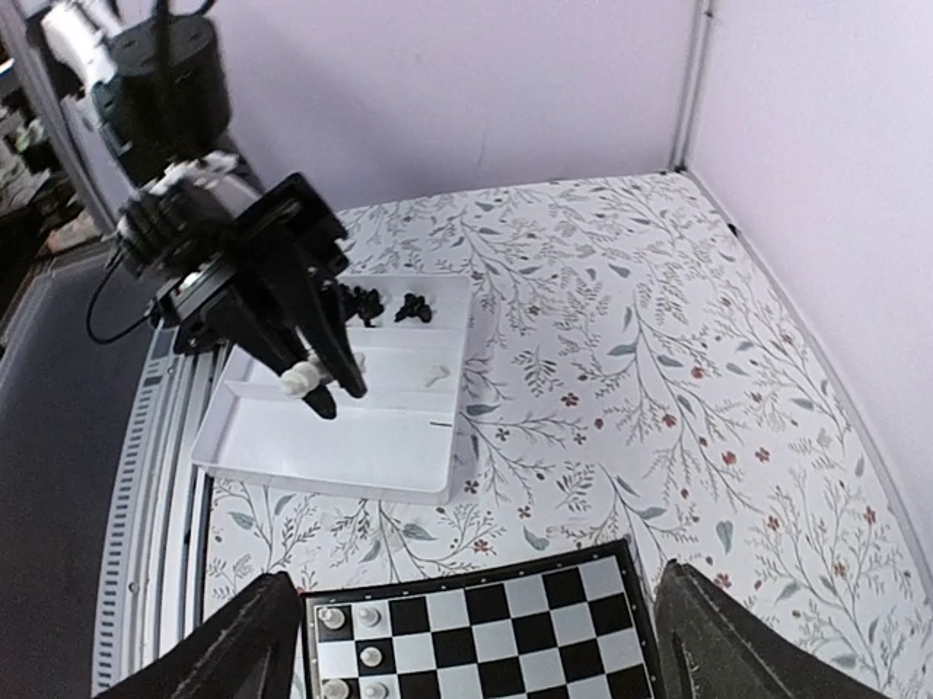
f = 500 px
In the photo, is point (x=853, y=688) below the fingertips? yes
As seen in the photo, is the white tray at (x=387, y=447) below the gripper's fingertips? no
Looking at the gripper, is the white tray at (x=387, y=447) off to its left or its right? left
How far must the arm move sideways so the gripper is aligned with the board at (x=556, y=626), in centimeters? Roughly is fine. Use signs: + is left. -7
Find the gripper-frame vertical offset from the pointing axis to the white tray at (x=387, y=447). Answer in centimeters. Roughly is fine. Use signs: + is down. 20
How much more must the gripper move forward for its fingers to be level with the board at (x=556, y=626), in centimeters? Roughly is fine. 16
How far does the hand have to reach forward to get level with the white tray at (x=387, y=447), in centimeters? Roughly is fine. 32
